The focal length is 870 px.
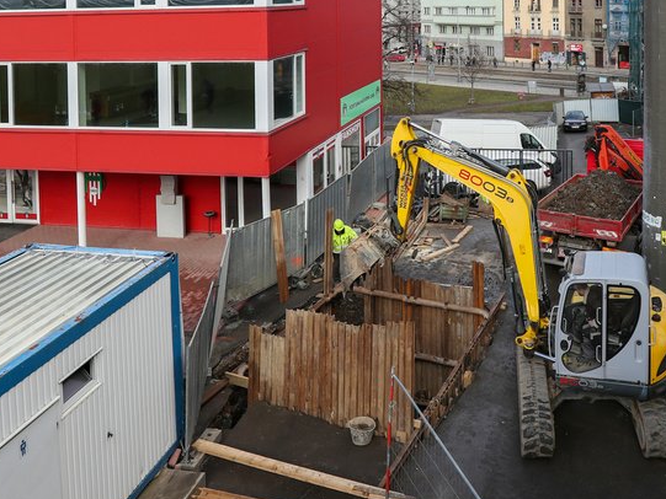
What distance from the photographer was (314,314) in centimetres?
1327

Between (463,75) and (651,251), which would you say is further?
(463,75)

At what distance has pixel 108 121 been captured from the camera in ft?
72.2

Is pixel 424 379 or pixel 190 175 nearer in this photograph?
pixel 424 379

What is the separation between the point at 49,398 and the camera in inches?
375

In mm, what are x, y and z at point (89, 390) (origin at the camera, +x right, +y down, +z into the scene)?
(-2730, 1583, 10286)

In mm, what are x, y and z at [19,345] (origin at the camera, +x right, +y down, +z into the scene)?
(-3234, 991, 9501)

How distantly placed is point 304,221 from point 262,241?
194 centimetres

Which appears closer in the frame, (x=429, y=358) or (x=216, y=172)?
(x=429, y=358)

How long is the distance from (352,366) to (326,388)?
616 mm

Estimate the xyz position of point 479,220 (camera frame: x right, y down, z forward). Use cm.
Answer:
(431, -85, 2530)

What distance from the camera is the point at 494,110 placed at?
2159 inches

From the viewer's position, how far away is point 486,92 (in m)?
64.1

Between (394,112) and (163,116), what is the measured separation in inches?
1402

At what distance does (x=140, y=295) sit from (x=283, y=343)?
2.80m

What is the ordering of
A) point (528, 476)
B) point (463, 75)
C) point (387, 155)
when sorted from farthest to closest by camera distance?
point (463, 75)
point (387, 155)
point (528, 476)

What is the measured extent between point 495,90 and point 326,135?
4288cm

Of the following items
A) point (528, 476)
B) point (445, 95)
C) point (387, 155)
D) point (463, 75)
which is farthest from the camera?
point (463, 75)

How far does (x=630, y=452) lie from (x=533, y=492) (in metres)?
1.77

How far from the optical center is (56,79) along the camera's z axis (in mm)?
22237

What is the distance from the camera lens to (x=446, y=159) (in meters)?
13.9

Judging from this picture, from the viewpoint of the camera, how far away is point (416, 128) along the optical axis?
15804mm

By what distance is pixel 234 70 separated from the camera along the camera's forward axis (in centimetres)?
2098
